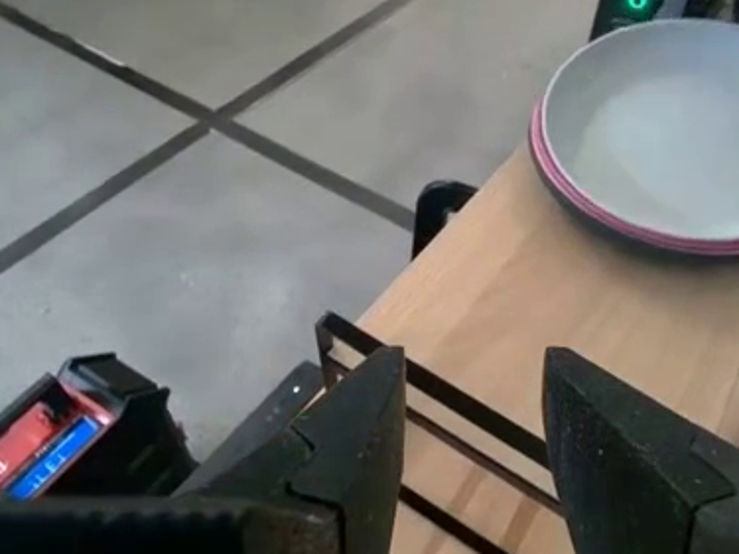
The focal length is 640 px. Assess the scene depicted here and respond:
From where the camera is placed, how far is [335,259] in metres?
1.733

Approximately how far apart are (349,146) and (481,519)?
5.627 feet

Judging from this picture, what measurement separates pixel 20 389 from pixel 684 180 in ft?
4.926

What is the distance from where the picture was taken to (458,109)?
2.174 meters

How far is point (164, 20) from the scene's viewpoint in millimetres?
2563

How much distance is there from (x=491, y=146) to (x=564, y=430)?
2027 mm

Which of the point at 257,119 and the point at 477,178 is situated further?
the point at 257,119

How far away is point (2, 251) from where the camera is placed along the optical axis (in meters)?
1.776

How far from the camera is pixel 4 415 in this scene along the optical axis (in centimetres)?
95.0

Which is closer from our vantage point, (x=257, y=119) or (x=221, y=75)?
(x=257, y=119)

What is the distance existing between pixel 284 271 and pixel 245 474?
5.443 feet

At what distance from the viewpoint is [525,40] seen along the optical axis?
2.458 metres

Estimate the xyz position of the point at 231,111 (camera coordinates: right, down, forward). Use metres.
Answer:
(-0.457, -0.556, 2.177)

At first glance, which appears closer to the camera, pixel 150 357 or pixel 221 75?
pixel 150 357

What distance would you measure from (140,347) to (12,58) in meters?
1.463

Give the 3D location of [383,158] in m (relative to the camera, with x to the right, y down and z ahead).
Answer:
(0.047, -0.371, 2.006)

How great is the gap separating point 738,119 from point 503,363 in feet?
0.854

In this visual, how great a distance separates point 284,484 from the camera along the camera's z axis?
6.3 cm

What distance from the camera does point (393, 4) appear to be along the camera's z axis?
264.9 cm

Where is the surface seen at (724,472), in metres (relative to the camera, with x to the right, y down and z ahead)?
(0.036, 0.020, 0.062)

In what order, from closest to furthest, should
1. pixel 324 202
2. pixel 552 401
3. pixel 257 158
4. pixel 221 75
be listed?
pixel 552 401 → pixel 324 202 → pixel 257 158 → pixel 221 75

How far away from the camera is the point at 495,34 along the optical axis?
8.154 ft

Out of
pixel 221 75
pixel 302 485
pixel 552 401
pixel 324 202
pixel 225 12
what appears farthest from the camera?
pixel 225 12
